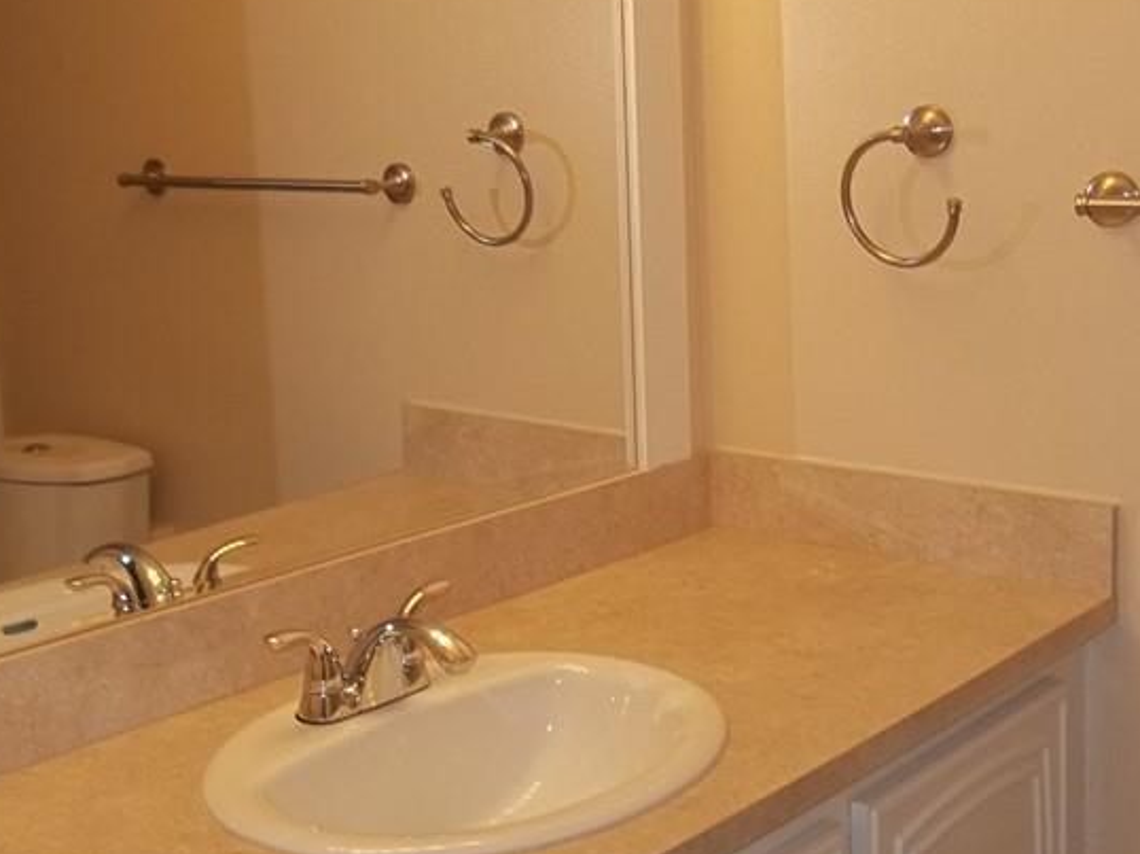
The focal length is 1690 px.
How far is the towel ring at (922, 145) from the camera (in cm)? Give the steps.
Edge pixels: (913, 107), (913, 272)
Real span ≈ 18.2 cm
Span in the image = 272 - 107 = 165 px
Distance from the camera = focal length × real span / span in the image = 1690 × 18.2 / 165 = 186.4 cm
